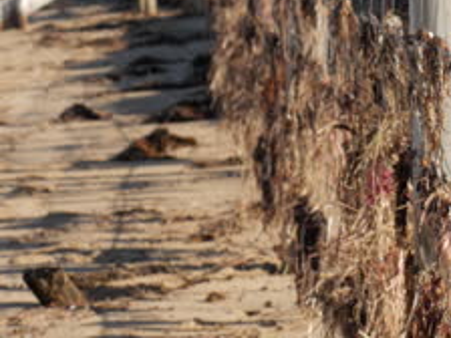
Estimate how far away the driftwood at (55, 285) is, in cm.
1168.7
